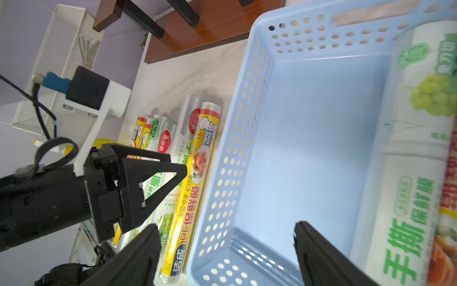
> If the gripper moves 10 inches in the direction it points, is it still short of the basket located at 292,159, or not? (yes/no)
no
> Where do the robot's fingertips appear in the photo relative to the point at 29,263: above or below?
above
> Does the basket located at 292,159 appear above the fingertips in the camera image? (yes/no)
yes
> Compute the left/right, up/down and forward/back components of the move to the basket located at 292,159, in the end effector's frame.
0.097 metres right; 0.040 metres down; 0.136 metres forward
